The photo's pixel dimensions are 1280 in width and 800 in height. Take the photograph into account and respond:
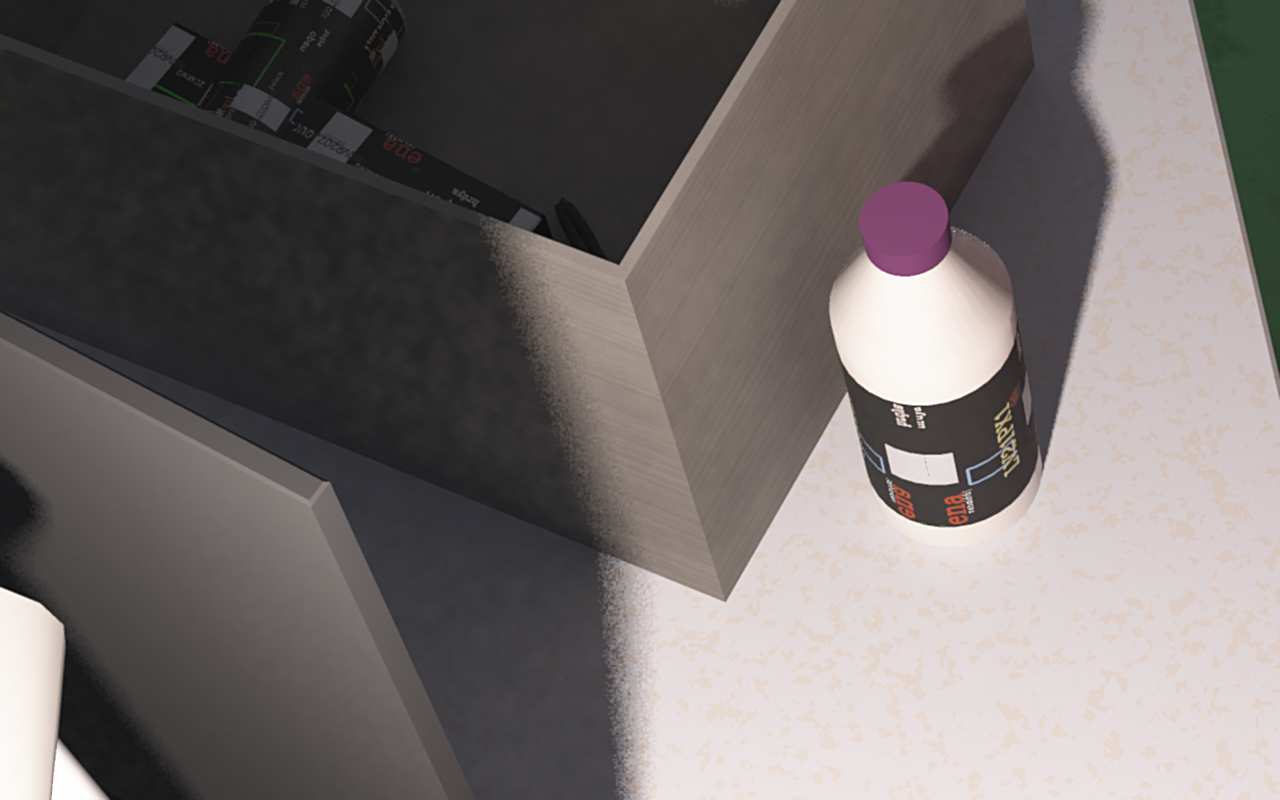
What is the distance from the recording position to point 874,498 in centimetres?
155.9

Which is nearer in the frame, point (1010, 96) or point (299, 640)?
point (299, 640)

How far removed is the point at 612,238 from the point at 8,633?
0.60 m

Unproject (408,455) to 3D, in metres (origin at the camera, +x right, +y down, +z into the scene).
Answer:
(-0.087, 0.021, 1.586)

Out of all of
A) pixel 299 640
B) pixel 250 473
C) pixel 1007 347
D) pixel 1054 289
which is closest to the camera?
pixel 250 473

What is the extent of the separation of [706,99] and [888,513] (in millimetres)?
209

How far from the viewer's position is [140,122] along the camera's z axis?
4.765ft

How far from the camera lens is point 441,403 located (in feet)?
5.01

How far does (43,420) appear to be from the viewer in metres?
1.10

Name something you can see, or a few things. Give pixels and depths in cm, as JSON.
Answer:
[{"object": "bottle", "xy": [935, 373], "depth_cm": 144.4}]

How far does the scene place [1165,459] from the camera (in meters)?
1.55

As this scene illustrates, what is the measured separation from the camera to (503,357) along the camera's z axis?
1.47 metres

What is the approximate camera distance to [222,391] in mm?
1627

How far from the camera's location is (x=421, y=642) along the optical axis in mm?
1563

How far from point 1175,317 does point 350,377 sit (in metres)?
0.31

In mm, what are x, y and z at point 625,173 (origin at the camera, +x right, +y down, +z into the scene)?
(-6, -89, 1653)

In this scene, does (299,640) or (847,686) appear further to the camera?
(847,686)

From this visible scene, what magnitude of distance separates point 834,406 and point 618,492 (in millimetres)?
110
